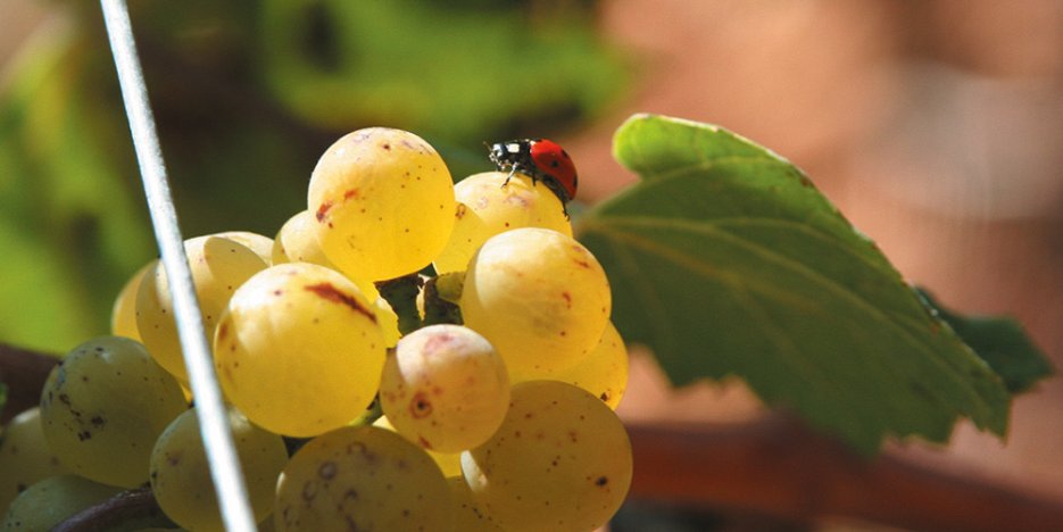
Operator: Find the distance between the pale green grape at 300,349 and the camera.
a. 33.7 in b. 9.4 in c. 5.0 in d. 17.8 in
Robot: c.
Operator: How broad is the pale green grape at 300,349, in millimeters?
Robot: 12 mm
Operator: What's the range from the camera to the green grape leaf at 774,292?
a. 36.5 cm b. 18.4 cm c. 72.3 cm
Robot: b.
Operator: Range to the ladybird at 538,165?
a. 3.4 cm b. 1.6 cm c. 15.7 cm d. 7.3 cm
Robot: c.
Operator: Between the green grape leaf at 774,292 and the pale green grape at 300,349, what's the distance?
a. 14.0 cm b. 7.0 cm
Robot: b.
